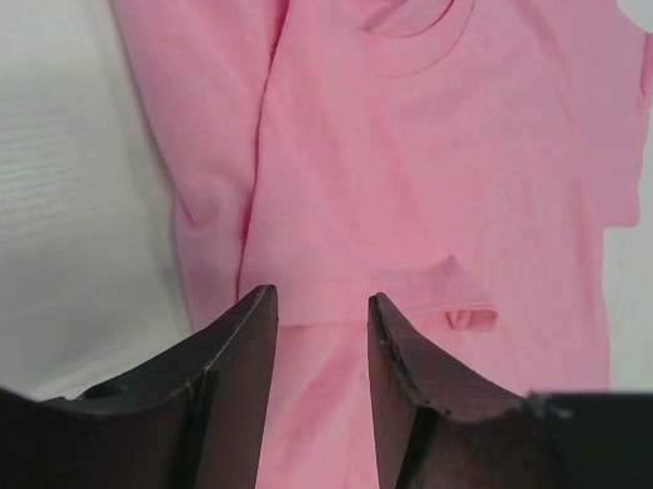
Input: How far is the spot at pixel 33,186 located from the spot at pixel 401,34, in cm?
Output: 18.2 cm
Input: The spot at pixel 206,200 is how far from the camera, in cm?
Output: 18.9 cm
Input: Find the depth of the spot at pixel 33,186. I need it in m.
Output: 0.153 m
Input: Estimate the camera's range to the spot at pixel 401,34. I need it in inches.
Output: 9.8 in
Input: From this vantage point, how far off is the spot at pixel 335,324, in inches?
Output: 9.3 in
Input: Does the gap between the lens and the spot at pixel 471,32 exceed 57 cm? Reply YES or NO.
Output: NO
